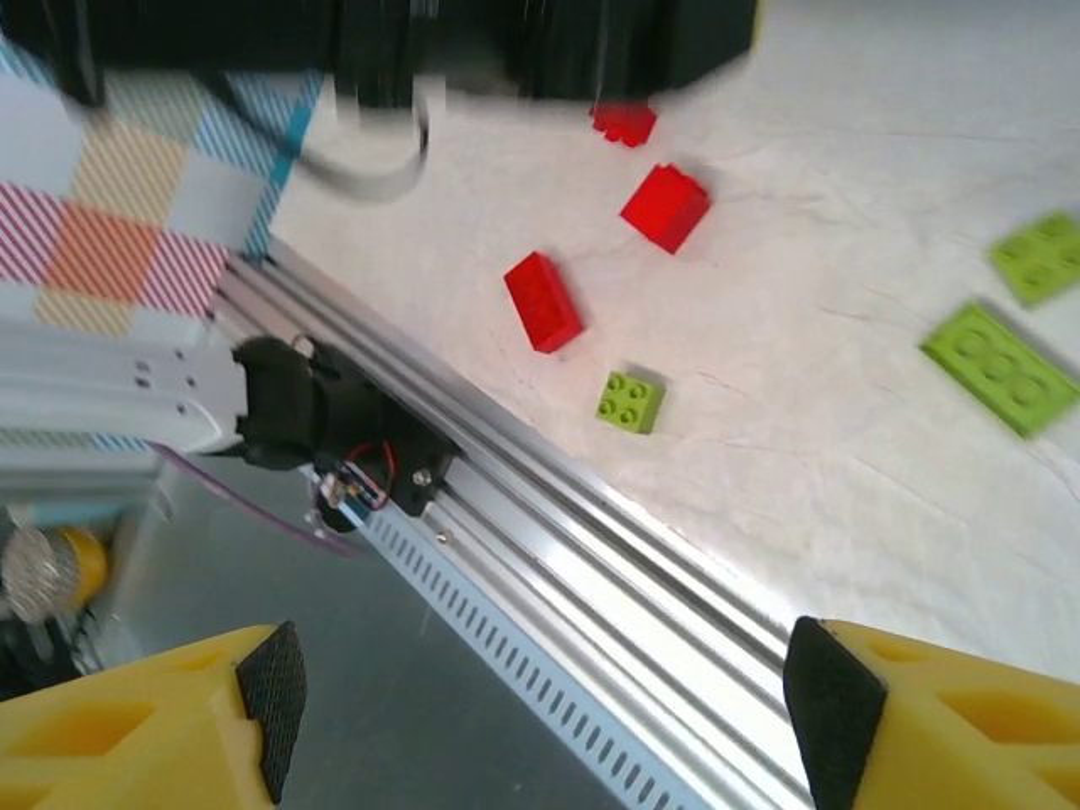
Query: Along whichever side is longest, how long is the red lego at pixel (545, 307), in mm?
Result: 66 mm
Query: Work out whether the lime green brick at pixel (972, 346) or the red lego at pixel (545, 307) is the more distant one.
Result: The red lego
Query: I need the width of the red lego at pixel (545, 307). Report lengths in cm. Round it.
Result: 3 cm
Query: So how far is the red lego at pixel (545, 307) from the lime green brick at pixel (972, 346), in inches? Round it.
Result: 10 in
